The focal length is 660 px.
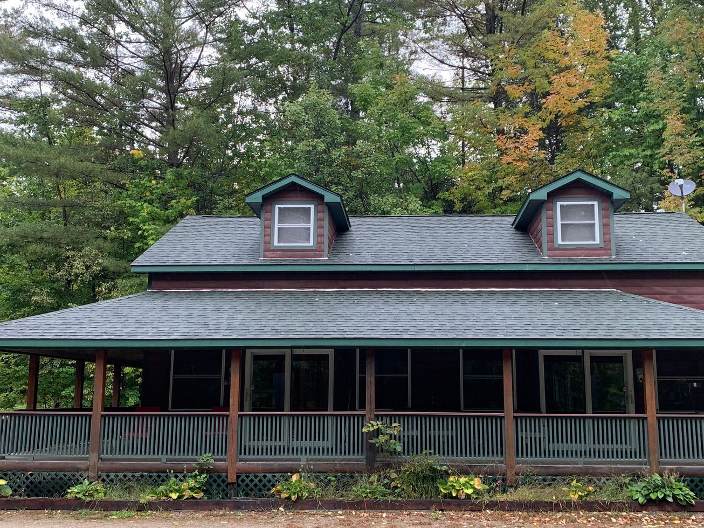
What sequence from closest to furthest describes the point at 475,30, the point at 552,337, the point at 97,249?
the point at 552,337
the point at 97,249
the point at 475,30

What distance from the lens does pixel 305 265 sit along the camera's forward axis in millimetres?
14330

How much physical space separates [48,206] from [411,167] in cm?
1316

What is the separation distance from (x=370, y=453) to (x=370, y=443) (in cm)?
17

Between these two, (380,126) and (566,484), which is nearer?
(566,484)

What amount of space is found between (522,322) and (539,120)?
15076 millimetres

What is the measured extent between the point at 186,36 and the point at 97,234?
27.2 ft

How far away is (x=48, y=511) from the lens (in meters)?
10.8

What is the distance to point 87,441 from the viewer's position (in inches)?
483

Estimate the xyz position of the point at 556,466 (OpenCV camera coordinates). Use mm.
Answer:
(3444, 3406, 11004)

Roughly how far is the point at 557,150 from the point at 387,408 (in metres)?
15.5

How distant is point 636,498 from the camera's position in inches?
407

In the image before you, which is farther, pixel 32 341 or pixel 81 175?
pixel 81 175

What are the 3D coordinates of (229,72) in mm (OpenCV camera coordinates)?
(-4472, -7009, 24589)

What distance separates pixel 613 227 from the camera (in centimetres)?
1462

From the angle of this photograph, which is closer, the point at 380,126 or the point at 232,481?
the point at 232,481

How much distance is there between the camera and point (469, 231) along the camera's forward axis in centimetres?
1623

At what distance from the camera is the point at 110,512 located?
1065cm

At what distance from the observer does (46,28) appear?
24.0 m

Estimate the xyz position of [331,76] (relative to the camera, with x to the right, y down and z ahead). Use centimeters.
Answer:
(-86, -811, 2895)

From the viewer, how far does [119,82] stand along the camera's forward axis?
965 inches

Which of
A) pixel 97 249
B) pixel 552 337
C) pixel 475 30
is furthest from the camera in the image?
pixel 475 30

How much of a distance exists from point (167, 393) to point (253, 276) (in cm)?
309
